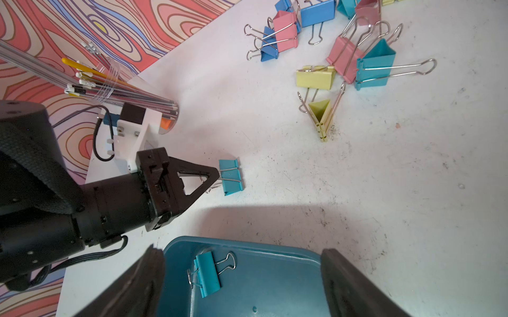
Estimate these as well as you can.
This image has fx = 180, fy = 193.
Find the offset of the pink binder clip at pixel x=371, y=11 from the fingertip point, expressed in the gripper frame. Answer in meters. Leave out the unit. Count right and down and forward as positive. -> [+0.169, -0.148, +0.240]
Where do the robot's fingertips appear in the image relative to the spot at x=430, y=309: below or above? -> above
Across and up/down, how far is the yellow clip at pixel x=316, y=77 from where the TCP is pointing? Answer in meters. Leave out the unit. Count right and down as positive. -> [+0.102, -0.071]
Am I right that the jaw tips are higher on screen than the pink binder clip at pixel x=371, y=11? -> no
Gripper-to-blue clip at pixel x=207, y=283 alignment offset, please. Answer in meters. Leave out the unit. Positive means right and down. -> [-0.057, +0.177]
